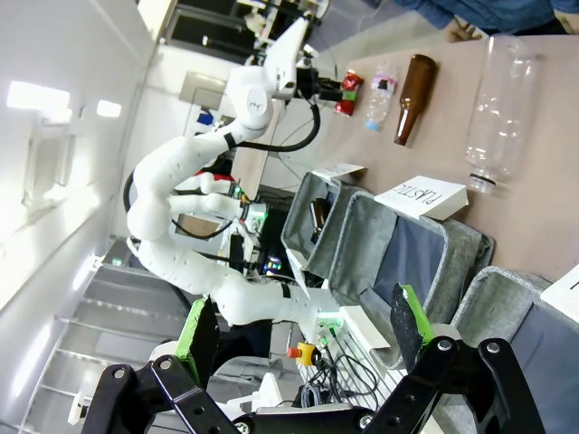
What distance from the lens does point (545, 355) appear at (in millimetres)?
283

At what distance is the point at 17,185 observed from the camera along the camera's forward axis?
6.678 ft

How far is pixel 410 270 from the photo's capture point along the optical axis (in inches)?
22.40

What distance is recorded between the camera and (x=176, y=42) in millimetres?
4798

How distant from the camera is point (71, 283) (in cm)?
345.3

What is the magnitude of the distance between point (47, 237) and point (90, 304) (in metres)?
1.351

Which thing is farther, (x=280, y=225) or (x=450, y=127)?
(x=280, y=225)

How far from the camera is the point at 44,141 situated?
2.334 m

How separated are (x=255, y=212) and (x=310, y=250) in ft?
3.777

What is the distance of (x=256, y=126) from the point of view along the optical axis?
0.844 metres

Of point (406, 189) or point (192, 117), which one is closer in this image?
point (406, 189)

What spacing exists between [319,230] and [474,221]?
1.560 feet

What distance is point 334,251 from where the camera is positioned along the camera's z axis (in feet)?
2.406

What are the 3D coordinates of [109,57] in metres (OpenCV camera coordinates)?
(-2.212, -2.028, 3.250)

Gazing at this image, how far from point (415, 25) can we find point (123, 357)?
4.255m

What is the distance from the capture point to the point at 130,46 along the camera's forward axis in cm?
378.1

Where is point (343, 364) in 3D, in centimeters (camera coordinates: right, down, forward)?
(15.8, 42.1, 91.2)

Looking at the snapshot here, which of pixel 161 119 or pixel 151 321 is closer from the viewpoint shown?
pixel 151 321

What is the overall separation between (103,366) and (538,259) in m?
3.783

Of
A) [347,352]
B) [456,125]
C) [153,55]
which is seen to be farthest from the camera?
[153,55]

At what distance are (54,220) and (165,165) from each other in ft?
9.798

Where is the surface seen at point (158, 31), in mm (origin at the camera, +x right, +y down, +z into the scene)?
(-2166, -3171, 4504)

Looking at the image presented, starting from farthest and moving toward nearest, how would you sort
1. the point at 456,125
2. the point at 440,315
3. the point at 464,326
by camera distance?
the point at 456,125 → the point at 440,315 → the point at 464,326
